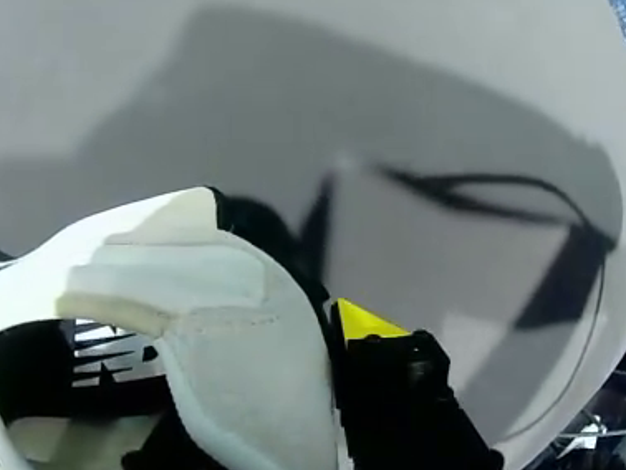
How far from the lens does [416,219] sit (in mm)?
223

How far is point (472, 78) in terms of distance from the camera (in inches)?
9.36

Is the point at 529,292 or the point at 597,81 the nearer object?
the point at 529,292

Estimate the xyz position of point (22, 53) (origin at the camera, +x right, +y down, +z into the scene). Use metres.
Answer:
(-0.188, -0.105, 0.144)

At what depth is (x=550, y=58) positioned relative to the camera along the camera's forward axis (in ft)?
0.895

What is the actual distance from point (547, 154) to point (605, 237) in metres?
0.153

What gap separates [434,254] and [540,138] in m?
0.162

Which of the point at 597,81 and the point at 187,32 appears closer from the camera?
the point at 187,32

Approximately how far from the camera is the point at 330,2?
20.1 centimetres

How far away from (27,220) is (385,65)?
249 millimetres

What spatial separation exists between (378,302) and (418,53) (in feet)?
0.577

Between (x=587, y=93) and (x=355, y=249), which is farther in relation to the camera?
(x=587, y=93)

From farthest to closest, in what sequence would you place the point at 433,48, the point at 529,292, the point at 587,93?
1. the point at 587,93
2. the point at 529,292
3. the point at 433,48

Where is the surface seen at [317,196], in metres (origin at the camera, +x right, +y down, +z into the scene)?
(0.002, -0.023, 0.203)

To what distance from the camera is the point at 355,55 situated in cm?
20.8

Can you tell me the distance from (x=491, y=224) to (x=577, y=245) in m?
0.140

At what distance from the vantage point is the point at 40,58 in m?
0.149

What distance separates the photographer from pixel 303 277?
0.203 meters

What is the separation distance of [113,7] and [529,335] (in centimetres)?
40.8

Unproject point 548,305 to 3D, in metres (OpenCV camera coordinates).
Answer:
(0.217, 0.075, 0.270)

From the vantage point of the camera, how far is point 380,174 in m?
0.215

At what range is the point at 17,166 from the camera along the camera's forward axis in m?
0.150

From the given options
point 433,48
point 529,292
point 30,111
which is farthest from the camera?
point 529,292
